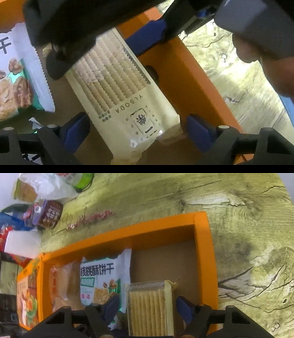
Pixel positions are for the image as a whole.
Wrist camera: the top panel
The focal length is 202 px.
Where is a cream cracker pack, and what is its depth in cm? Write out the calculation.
Pixel: (127, 97)
Opposite edges: (91, 121), (151, 77)
Apparent size = √((151 - 91)² + (121 - 77)²) = 74 px
Physical size ≈ 5.0 cm
Depth = focal length × physical size / apparent size = 202 × 5.0 / 74 = 13.6 cm
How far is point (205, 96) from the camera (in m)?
0.159
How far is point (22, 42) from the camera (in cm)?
14.9
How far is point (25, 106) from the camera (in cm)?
13.1
